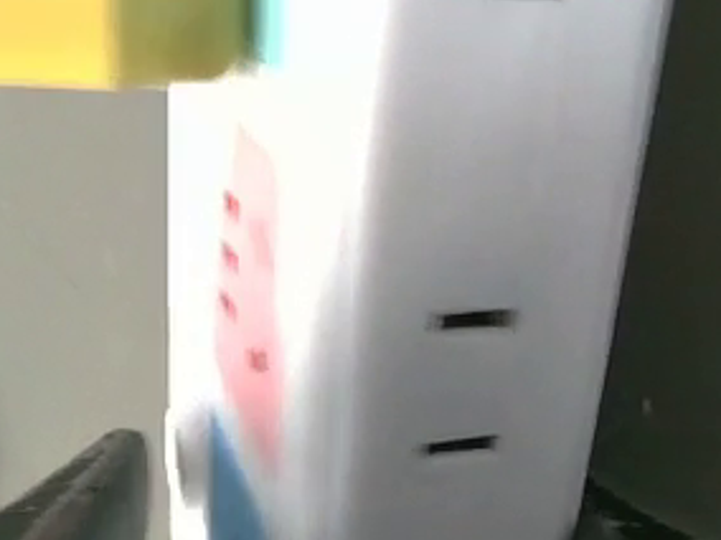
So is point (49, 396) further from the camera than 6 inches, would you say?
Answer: yes
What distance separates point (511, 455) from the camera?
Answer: 3.9 inches
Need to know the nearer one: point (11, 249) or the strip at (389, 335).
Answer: the strip at (389, 335)
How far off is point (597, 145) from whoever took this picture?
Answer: 3.5 inches
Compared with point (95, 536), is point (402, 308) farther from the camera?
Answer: no
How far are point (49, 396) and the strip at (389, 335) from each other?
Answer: 7.5 inches
